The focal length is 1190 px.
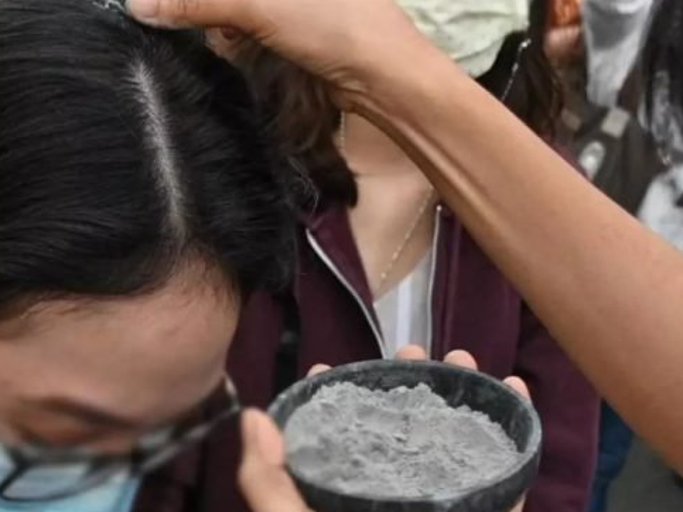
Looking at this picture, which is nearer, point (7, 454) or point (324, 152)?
point (7, 454)

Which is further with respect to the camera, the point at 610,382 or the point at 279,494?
the point at 610,382

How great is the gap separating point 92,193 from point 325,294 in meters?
0.24

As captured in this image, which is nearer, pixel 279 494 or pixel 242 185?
pixel 279 494

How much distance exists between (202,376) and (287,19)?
214 millimetres

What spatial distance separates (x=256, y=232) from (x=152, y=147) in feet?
0.31

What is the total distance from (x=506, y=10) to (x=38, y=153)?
0.64 metres

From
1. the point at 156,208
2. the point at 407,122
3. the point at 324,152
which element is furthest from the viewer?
the point at 324,152

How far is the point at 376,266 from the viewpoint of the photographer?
2.83ft

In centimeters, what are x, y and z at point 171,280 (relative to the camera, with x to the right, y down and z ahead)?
(-9, 1, 64)

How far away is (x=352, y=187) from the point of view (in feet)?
2.93

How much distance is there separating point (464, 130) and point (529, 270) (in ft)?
0.32

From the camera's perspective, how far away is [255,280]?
28.0 inches

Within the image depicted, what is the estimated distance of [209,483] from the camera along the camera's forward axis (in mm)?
608

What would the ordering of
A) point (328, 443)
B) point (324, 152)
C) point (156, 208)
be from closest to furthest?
point (328, 443)
point (156, 208)
point (324, 152)

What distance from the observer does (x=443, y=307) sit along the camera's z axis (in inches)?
34.9

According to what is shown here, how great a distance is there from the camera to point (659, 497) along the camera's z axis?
1543 millimetres

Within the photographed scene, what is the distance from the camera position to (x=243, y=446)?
55cm

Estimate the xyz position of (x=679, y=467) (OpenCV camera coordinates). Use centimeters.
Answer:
(23, 14, 79)

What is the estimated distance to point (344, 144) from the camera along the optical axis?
0.94m

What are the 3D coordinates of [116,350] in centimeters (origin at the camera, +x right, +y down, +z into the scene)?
(-11, 5, 59)

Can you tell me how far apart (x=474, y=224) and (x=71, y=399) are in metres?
0.29

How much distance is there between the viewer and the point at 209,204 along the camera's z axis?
2.16 feet
